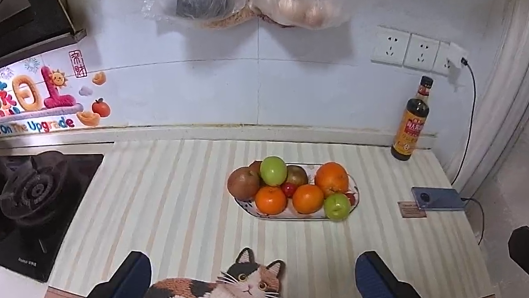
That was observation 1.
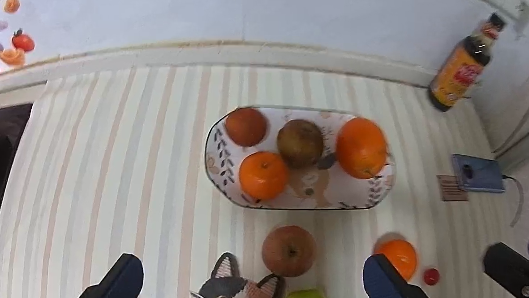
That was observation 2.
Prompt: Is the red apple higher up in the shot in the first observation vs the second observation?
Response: yes

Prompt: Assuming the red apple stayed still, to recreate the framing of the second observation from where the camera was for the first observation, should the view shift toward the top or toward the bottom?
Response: toward the top

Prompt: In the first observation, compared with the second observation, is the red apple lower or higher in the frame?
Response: higher

